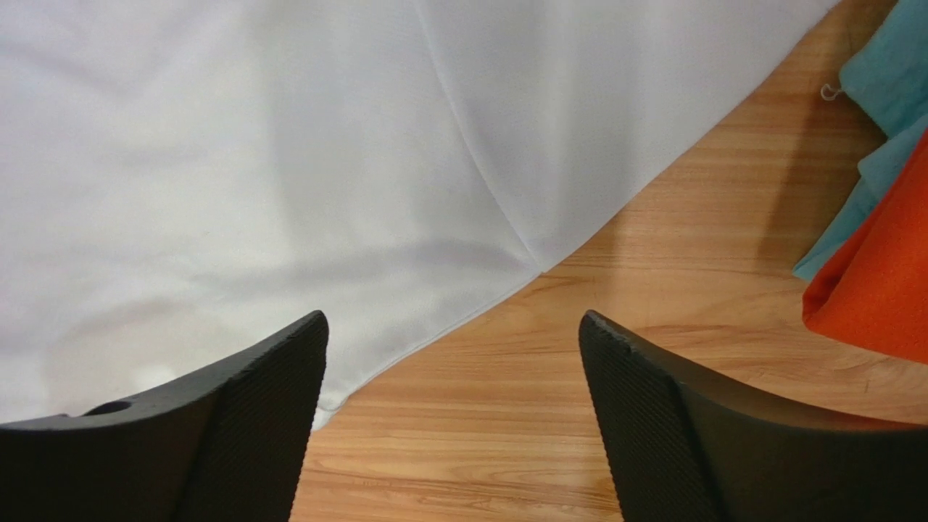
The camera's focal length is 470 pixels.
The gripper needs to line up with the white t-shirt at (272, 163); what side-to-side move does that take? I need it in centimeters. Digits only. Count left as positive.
7.9

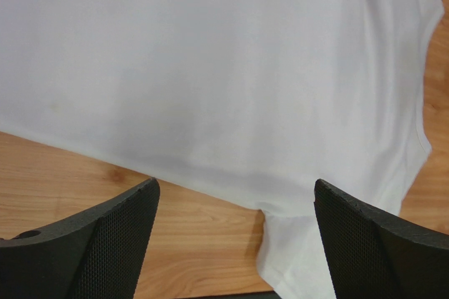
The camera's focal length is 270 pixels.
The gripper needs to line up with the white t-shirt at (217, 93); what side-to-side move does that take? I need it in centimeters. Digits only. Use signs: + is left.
2.0

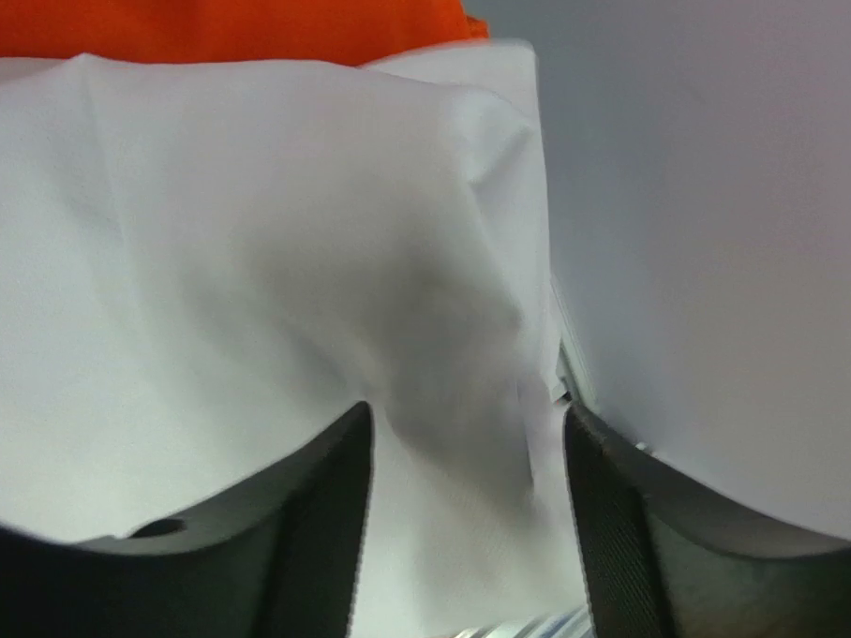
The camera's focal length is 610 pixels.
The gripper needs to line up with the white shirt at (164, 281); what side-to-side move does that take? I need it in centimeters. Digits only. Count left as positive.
8.5

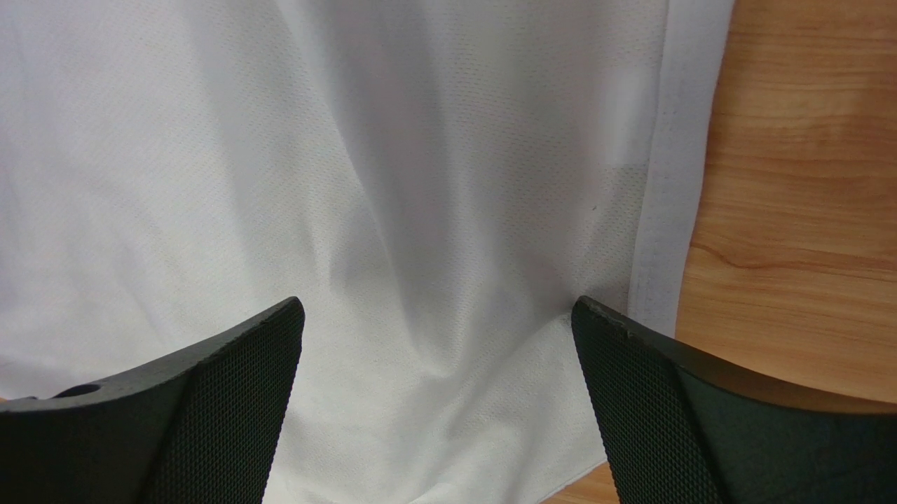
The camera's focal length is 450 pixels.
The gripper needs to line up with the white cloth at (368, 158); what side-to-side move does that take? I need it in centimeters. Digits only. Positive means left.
2.3

